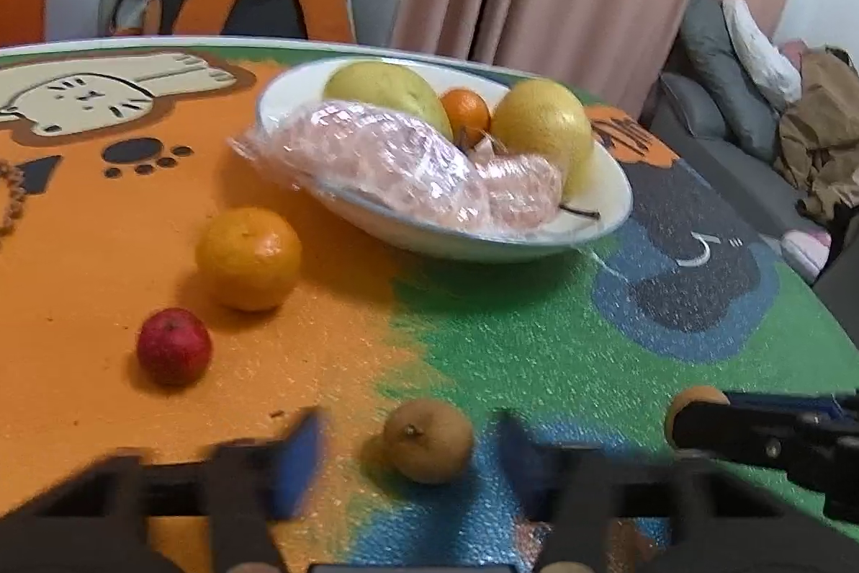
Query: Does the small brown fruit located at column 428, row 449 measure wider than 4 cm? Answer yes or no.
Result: No.
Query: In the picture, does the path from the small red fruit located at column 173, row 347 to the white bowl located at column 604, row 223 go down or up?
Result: up
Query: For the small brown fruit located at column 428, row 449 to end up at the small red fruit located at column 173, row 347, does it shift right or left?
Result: left
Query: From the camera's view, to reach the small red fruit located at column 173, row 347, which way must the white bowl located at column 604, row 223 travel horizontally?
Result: left
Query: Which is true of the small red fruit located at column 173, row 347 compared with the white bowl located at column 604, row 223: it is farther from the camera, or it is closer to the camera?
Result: closer
